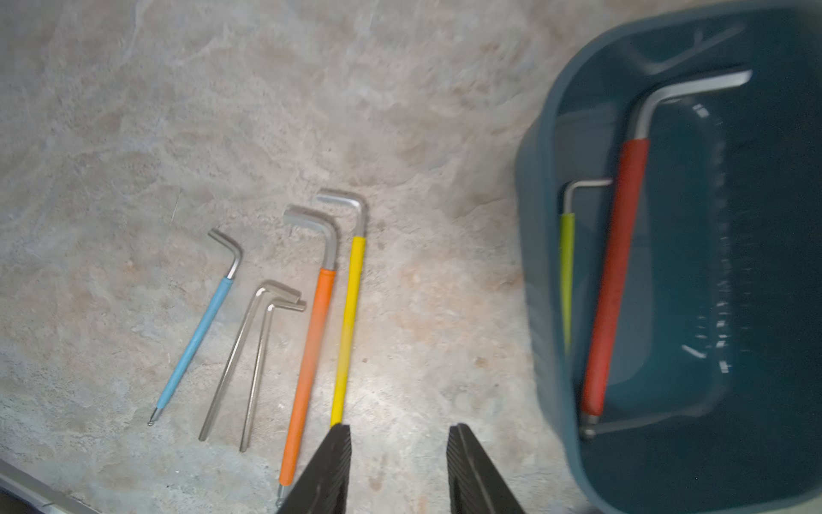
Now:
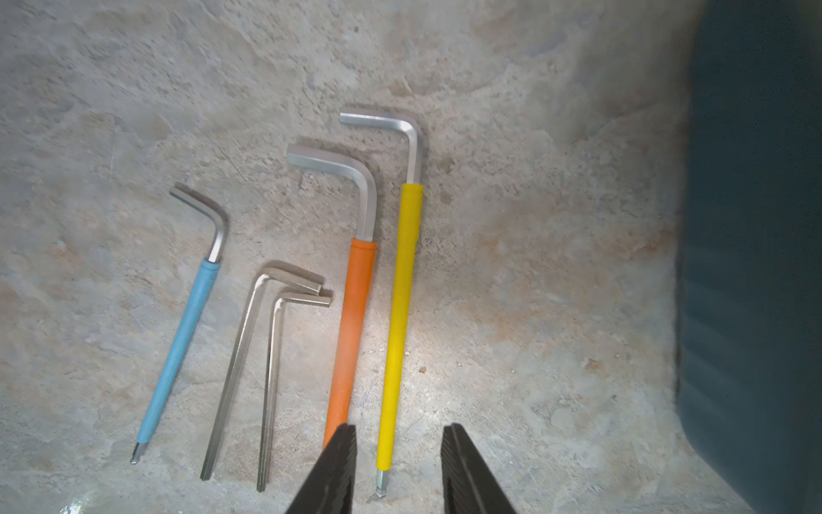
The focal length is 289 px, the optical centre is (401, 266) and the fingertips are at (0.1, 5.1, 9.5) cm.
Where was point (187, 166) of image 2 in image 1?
[221, 218]
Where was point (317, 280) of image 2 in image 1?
[296, 294]
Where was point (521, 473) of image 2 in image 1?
[436, 444]
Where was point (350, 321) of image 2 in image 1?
[316, 323]
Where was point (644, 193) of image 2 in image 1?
[502, 249]
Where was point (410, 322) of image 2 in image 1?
[357, 326]
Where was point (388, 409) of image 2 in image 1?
[339, 389]
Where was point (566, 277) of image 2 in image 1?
[458, 299]
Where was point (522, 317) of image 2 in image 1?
[431, 325]
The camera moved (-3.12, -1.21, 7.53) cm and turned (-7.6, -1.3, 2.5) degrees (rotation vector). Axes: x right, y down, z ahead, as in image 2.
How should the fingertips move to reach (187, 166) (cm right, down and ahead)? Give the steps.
Match in image 1: (221, 218)
Lens distortion: small
With the camera's turn undone = (221, 218) rotated by (7.6, 1.3, -2.5) degrees = (222, 186)
Parallax in x = 222 - 187 = 35 px
Pixels from centre = 222 - 401 = -179 px
Depth = (focal length × move right - pixels from centre × move ahead) / parallax = (289 × (-3.12) - (-179) × 7.53) / 35 = (-901.68 - (-1347.87)) / 35 = 446.19 / 35 = 12.7 cm
Right of the camera ≈ -9.4 cm
Down from the camera ≈ -4.2 cm
From the fingertips = (right, down, depth) - fingertips = (-9.4, -4.2, 12.7) - (0.1, 5.1, 9.5) = (-9.5, -9.3, 3.2) cm
If I closed now, would that point be between the fingertips? no
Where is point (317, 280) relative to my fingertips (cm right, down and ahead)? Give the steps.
Match in image 1: (296, 294)
Lens distortion: small, but non-square pixels can throw off triangulation
Estimated depth ≈ 13.9 cm
Right of the camera = (x - centre x) × depth / focal length = (317 - 401) × 13.9 / 289 = -4.0 cm
Down from the camera = (y - centre y) × depth / focal length = (280 - 266) × 13.9 / 289 = 0.7 cm
From the fingertips = (right, down, depth) - fingertips = (-4.0, 0.7, 13.9) - (0.1, 5.1, 9.5) = (-4.1, -4.4, 4.4) cm
If I closed now, would that point be between the fingertips? no
